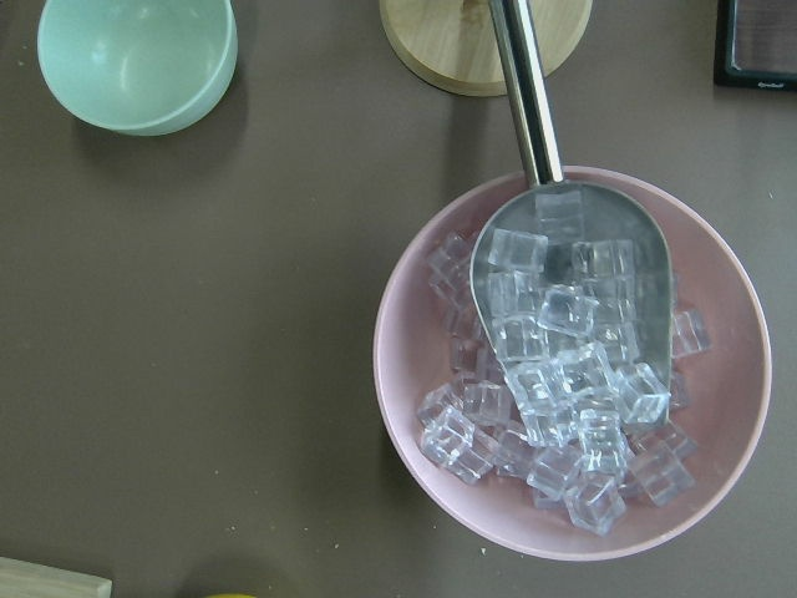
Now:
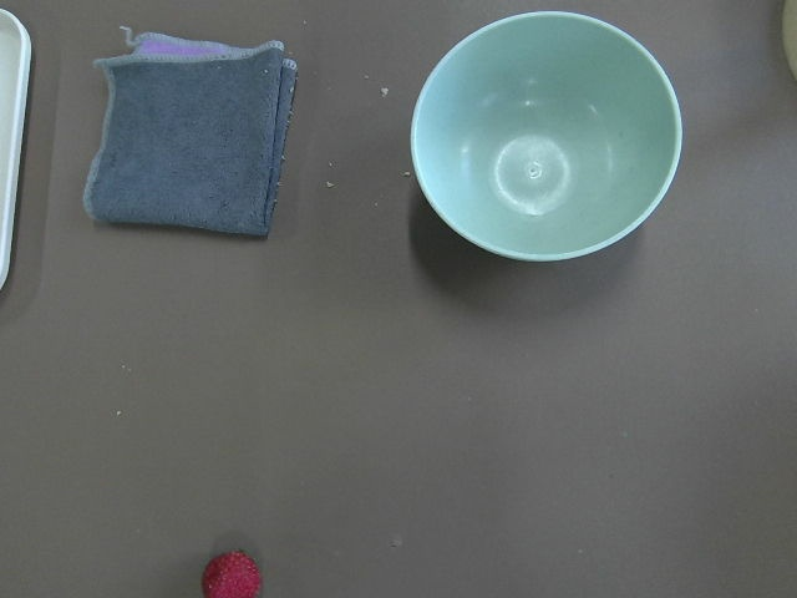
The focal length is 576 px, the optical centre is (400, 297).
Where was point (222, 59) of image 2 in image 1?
out of view
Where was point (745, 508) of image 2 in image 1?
[273, 344]
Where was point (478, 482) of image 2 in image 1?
[90, 307]
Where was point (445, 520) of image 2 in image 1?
[61, 332]
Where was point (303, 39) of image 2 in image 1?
out of view
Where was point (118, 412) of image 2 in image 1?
out of view
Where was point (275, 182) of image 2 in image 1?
out of view
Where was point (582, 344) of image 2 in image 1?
[183, 211]
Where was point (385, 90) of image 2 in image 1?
out of view
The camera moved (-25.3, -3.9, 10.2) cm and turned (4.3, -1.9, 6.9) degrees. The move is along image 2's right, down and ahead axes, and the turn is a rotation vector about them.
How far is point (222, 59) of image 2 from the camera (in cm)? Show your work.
Match in image 1: out of view, so can't triangulate
Estimated depth ≈ 38.0 cm
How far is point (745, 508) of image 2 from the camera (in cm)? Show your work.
Match in image 1: (273, 344)
Lens distortion: small
Without the rotation = (273, 344) rotated by (-4.3, 1.9, -6.9) degrees = (301, 401)
Disparity in x = 301 - 745 = -444 px
Pixels from centre = 301 - 400 = -99 px
Depth = (focal length × move right - pixels from centre × move ahead) / disparity = (576 × (-25.3) - (-99) × 10.2) / (-444) = (-14572.8 - (-1009.8)) / (-444) = -13563 / (-444) = 30.5 cm
